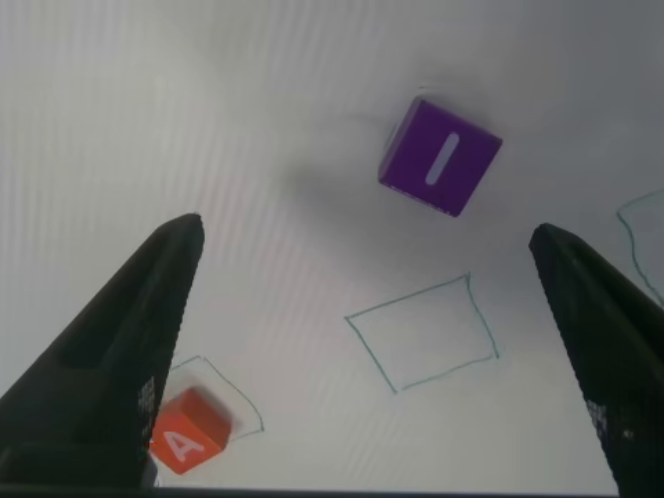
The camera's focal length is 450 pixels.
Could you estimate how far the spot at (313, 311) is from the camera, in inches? 7.4
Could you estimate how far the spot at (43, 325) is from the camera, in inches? 7.7
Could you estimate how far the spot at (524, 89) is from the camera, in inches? 5.9
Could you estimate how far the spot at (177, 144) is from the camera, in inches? 6.3
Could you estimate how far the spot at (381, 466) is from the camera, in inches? 8.7
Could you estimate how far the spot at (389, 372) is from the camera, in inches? 7.8
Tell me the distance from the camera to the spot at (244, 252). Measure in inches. 7.0
